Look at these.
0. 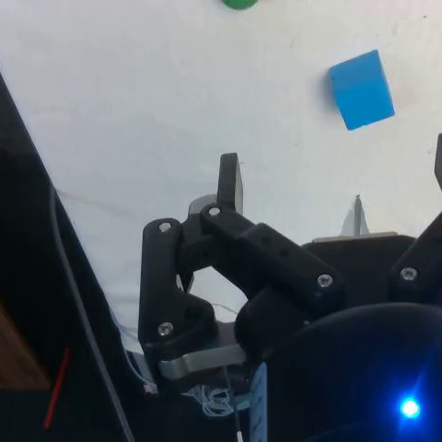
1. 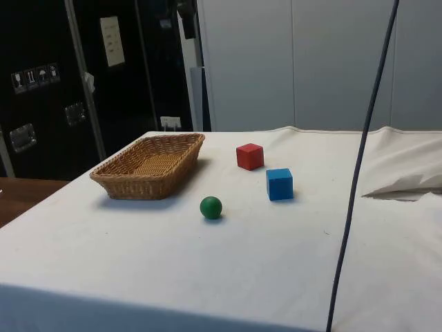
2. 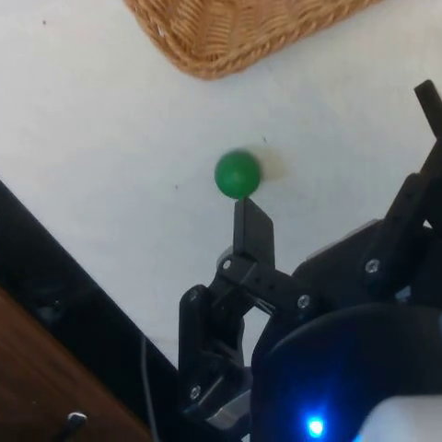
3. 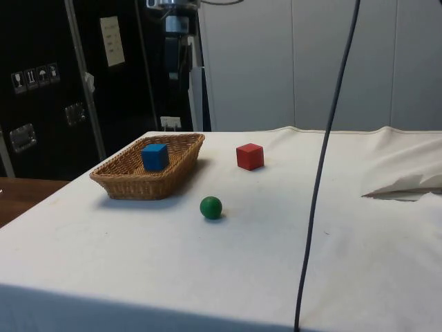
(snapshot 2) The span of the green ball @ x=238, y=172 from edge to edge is five centimetres.
